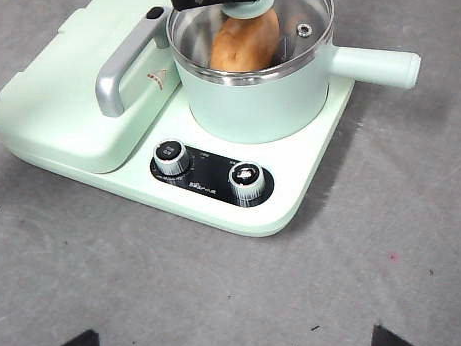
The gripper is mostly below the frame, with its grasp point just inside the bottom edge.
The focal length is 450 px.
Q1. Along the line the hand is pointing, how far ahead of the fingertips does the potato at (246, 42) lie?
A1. Roughly 36.1 centimetres ahead of the tips.

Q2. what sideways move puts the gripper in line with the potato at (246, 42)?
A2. It's 1.1 centimetres right.

